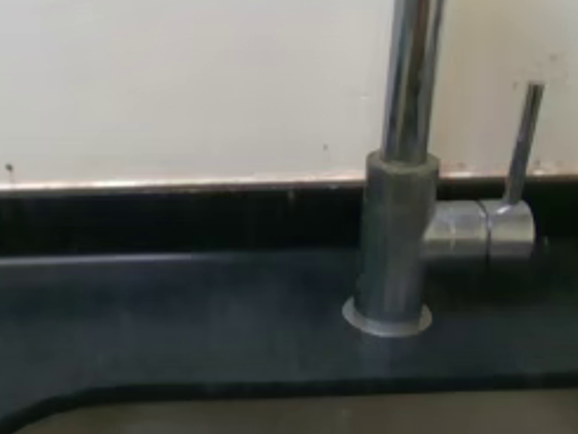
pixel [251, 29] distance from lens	40.7 centimetres
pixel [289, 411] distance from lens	34.5 centimetres
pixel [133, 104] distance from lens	41.3 centimetres
